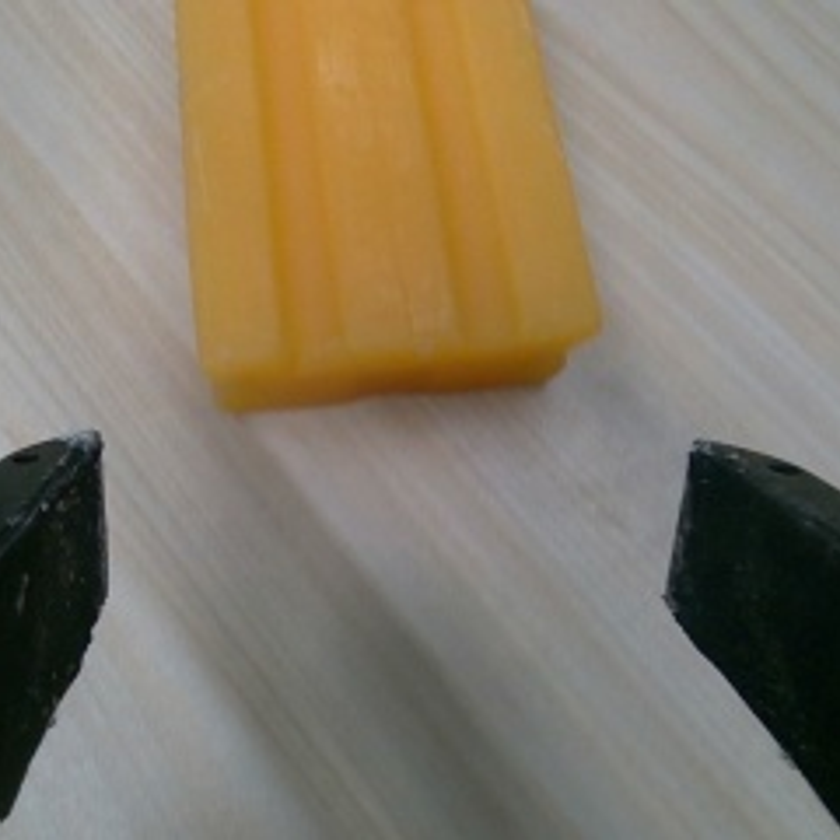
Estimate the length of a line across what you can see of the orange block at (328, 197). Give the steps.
True size ≈ 7.2 cm
Edge pixels: (188, 208), (568, 179)
Size in the image = sqrt((568 - 188)^2 + (208 - 179)^2) = 381 px
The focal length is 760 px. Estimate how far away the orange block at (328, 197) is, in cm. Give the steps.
Depth = focal length * true size / size in the image = 760 * 7.2 / 381 = 14.4 cm
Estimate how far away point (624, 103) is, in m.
0.18
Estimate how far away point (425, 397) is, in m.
0.16
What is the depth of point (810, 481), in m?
0.08
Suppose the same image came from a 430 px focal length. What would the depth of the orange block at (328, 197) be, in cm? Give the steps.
Depth = focal length * true size / size in the image = 430 * 7.2 / 381 = 8.1 cm
